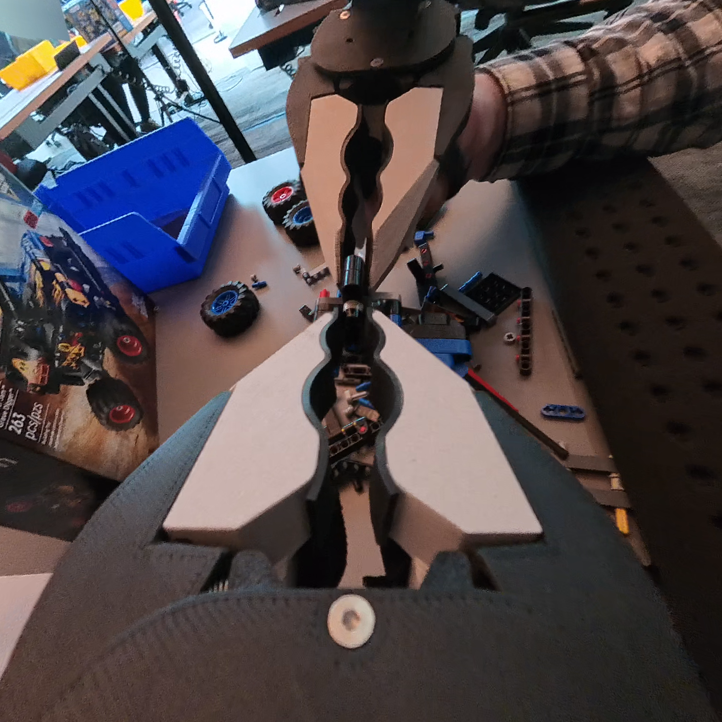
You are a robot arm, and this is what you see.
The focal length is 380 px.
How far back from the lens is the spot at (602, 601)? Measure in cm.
5.6
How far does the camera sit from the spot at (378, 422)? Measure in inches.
10.2
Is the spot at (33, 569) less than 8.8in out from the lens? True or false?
false
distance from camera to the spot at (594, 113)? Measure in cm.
26.4
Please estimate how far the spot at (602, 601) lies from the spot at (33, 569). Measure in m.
0.408
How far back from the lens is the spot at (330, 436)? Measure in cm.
26.1
